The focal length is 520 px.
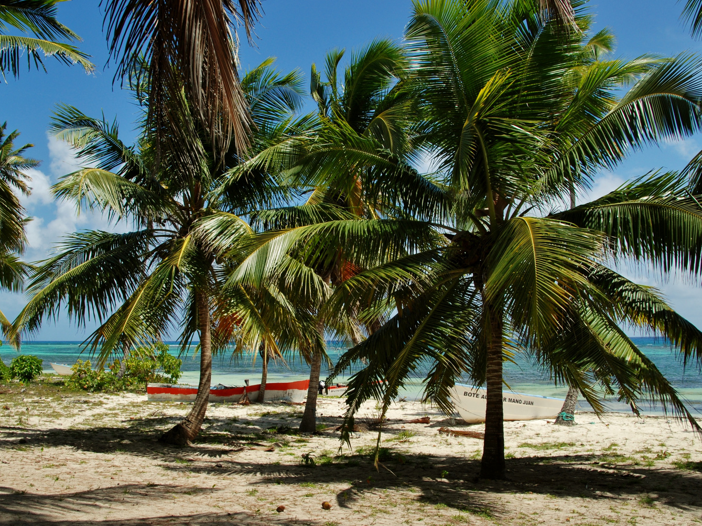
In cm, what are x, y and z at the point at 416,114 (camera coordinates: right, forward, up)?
(94, 766, 216)

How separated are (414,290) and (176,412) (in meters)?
10.5

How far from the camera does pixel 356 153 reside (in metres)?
7.27

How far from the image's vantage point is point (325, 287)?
32.3 feet

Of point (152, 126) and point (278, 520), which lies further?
point (278, 520)

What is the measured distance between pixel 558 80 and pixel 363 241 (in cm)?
330

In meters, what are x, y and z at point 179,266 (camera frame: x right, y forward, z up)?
(-2.80, 8.46, -0.06)

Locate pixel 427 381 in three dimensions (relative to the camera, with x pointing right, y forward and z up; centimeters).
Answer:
(114, 784, -178)

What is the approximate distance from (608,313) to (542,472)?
2670 mm

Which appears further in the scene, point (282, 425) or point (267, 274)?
point (282, 425)

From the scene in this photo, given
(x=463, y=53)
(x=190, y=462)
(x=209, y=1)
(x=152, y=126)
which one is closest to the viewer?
(x=209, y=1)

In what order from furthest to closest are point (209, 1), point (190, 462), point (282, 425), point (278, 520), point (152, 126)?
point (282, 425)
point (190, 462)
point (278, 520)
point (152, 126)
point (209, 1)

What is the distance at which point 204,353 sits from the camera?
9896 mm

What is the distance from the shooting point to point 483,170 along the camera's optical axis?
22.5ft

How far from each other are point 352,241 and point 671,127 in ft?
15.2

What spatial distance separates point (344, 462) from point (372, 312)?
259 cm

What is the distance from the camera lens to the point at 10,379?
20800 millimetres

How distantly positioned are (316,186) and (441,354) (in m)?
3.18

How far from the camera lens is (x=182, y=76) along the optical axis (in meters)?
3.71

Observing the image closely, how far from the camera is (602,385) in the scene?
822 cm

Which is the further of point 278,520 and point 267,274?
point 267,274

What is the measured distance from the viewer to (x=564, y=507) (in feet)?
19.2

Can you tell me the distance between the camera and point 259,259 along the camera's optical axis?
24.1 feet
